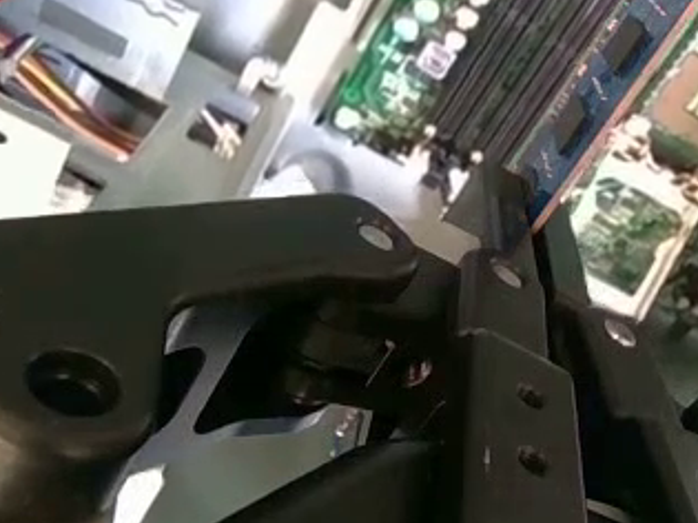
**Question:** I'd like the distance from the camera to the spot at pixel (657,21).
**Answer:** 13.7 cm

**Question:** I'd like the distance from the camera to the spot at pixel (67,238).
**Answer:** 8.8 cm

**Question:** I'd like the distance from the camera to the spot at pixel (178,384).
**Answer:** 9.4 cm

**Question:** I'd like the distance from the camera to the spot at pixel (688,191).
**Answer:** 32.3 cm

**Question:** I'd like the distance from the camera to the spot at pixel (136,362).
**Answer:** 7.7 cm

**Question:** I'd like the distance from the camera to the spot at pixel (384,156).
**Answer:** 33.5 cm

